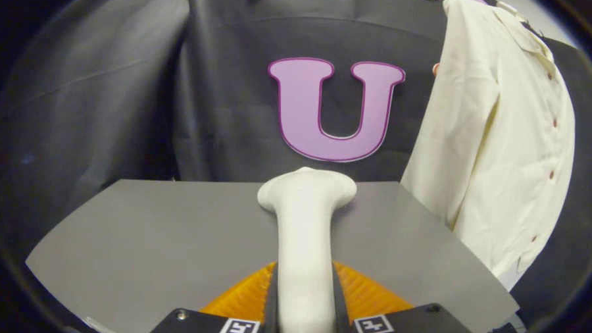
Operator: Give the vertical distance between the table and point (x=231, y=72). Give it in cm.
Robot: Measured up from the table, point (x=231, y=72) is at 23.3 centimeters.
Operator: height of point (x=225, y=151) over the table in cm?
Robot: Measured up from the table, point (x=225, y=151) is at 0.0 centimeters.
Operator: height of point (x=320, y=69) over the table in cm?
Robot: Relative to the table, the height of point (x=320, y=69) is 23.2 centimeters.
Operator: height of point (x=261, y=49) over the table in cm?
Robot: Point (x=261, y=49) is 29.7 centimeters above the table.
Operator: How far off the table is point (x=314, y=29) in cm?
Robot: Point (x=314, y=29) is 35.4 centimeters above the table.
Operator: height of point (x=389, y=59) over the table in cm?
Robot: Point (x=389, y=59) is 27.9 centimeters above the table.
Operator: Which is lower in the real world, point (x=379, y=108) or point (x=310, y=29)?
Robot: The one that's lower is point (x=379, y=108).
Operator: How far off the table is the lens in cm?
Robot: The lens's height over the table is 14.2 centimeters.
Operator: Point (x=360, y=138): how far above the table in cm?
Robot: Measured up from the table, point (x=360, y=138) is at 4.2 centimeters.
